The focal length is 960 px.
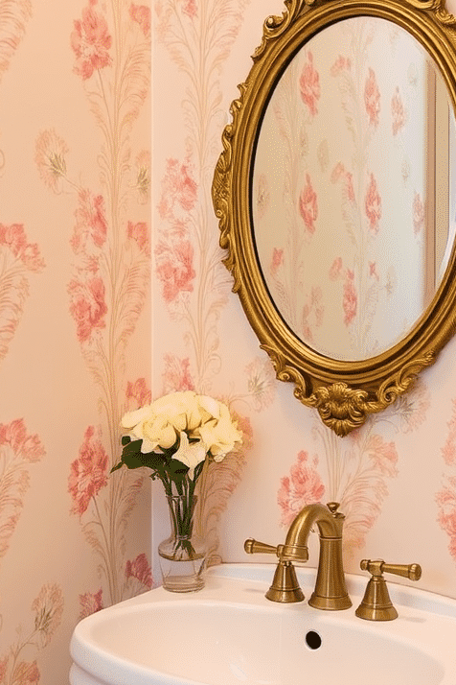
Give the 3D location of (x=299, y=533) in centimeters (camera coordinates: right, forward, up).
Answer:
(11, 147, -29)

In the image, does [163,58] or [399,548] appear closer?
[399,548]

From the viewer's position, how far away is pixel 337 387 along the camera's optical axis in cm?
160

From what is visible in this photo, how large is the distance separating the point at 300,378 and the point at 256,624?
0.41m

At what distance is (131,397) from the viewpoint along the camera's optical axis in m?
1.81

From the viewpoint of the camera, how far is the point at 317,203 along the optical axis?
1644 millimetres

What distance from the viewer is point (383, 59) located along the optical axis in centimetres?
156

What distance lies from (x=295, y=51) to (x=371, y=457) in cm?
70

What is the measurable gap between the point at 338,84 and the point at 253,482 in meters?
0.70

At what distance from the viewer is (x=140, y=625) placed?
1.53 metres

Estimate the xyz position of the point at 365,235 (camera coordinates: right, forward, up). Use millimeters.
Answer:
(226, 1593, 175)

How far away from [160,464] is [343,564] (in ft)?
1.14

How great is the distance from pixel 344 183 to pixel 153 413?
503 mm

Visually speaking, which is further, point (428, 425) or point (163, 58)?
point (163, 58)

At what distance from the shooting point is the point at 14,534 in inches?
60.2

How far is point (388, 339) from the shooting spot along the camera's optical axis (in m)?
1.56

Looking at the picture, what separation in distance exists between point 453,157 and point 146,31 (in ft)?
2.25

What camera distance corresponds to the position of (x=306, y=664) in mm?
1518

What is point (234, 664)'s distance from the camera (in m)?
1.56

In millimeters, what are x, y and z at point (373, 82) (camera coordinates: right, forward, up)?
(236, 1578, 421)
